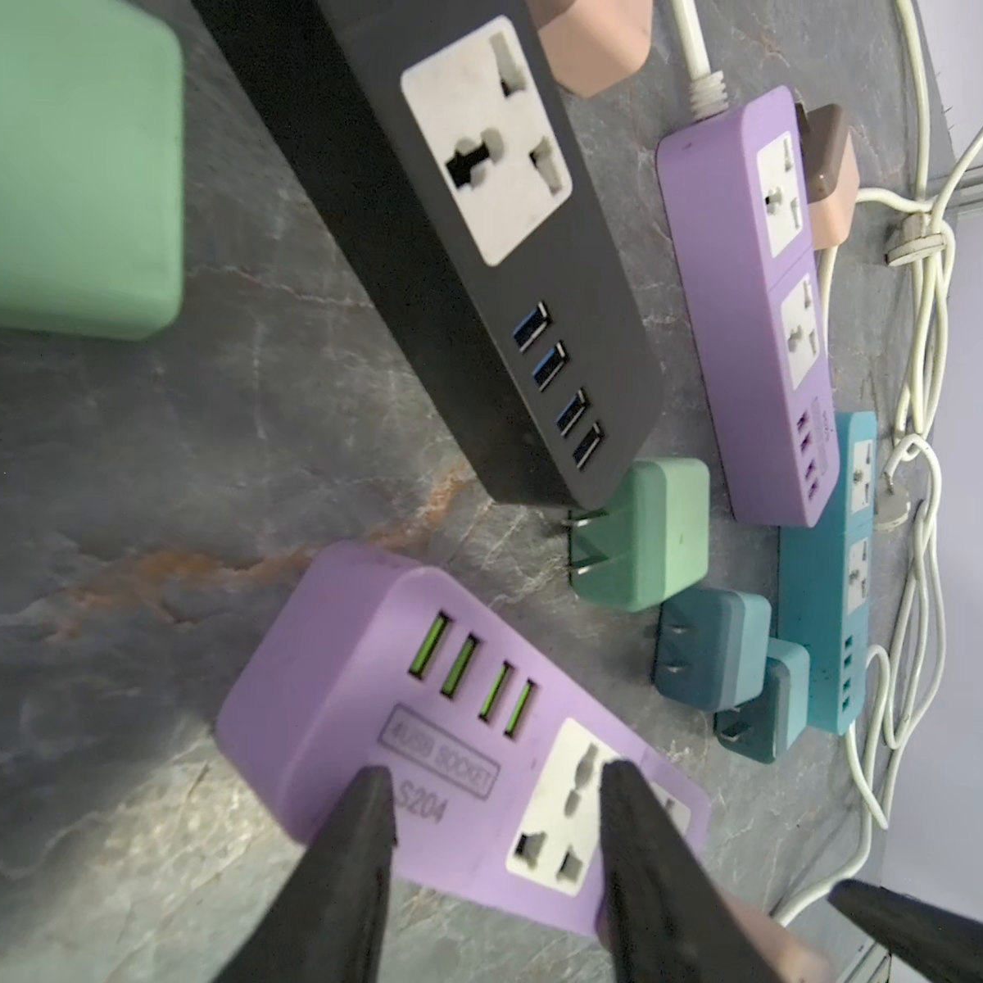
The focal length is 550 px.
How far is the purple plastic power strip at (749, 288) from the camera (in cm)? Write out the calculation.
True size ≈ 15.1 cm
Opposite edges: (722, 113), (787, 525)
Size in the image = √((787 − 722)² + (525 − 113)²) = 417 px
Distance from the camera = focal length × true size ÷ size in the image = 550 × 15.1 ÷ 417 = 19.9 cm
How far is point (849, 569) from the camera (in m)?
0.280
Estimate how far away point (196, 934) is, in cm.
11.0
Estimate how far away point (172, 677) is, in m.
0.104
